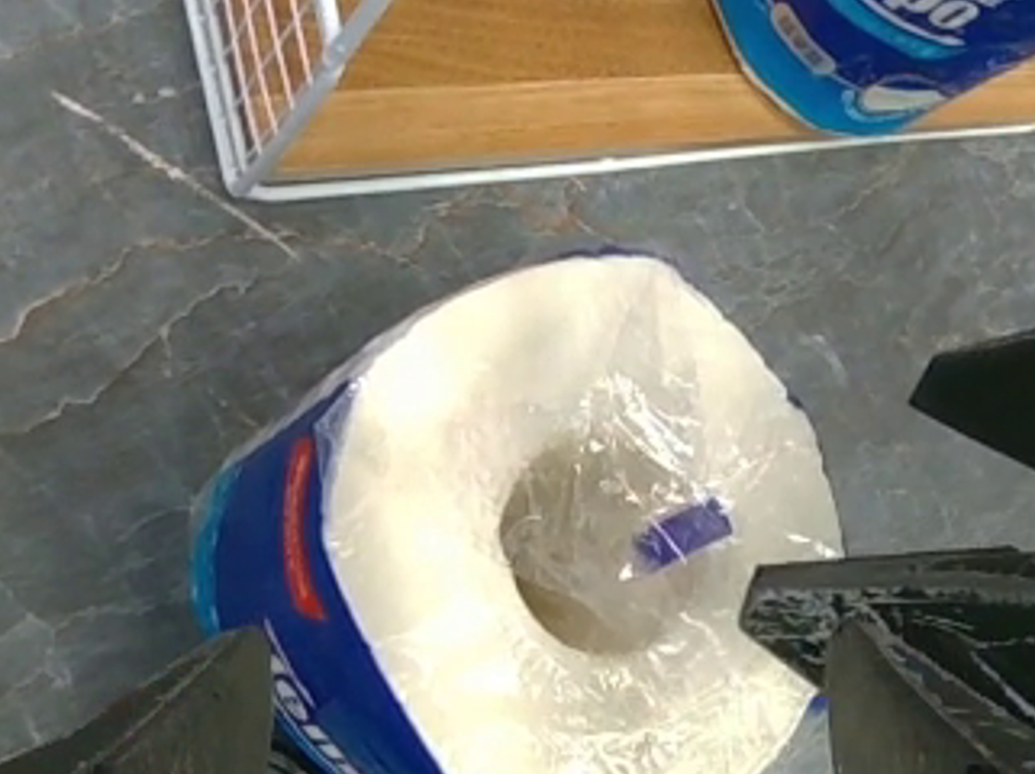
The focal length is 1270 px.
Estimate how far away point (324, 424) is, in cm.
20.5
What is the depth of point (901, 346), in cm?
41.3
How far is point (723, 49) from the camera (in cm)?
37.6
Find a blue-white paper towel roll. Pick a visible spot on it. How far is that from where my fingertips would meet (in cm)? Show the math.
Where the fingertips would meet: at (546, 652), depth ≈ 14.9 cm
Blue-white paper towel roll: at (501, 530), depth ≈ 21.7 cm
Forward = object depth - fingertip depth = 21.7 - 14.9 = 6.8 cm
Right of the fingertips ≈ -0.9 cm
Down from the fingertips ≈ -1.2 cm
Distance = √(forward² + right² + down²) = √(6.8² + (-0.9)² + (-1.2)²) = 7.0 cm
